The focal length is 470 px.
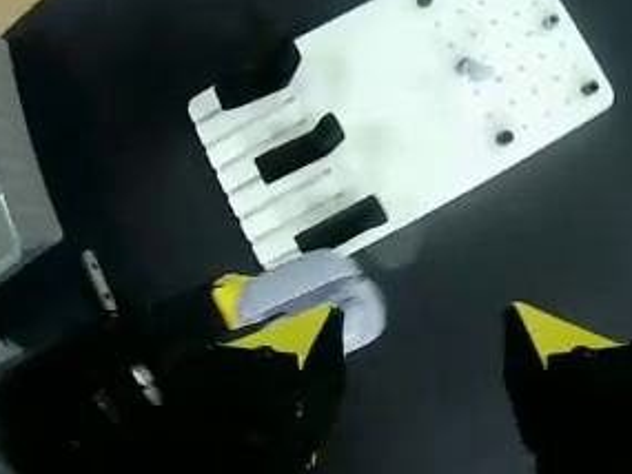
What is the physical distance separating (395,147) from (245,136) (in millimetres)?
112

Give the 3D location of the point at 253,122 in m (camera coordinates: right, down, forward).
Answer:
(-0.047, -0.082, 0.339)

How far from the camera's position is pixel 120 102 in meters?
0.364

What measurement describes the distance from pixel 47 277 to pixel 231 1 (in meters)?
0.301

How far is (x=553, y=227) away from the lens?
0.318 m

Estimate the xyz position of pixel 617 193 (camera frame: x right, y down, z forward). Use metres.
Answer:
(0.229, -0.026, 0.307)

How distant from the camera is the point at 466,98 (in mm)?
313

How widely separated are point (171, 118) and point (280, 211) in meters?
0.117

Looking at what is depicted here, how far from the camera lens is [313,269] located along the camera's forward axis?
0.166m

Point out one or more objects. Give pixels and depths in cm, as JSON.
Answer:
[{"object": "case", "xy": [300, 289], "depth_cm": 16.6}]

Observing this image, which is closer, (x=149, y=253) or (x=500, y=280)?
(x=500, y=280)

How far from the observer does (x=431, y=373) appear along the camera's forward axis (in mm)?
346

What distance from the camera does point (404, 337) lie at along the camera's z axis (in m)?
0.345

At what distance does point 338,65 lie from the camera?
1.066 ft

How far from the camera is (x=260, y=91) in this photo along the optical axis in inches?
12.49

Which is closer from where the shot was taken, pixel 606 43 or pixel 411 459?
pixel 606 43

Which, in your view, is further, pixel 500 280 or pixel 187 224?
pixel 187 224

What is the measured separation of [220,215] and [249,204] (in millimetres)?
28
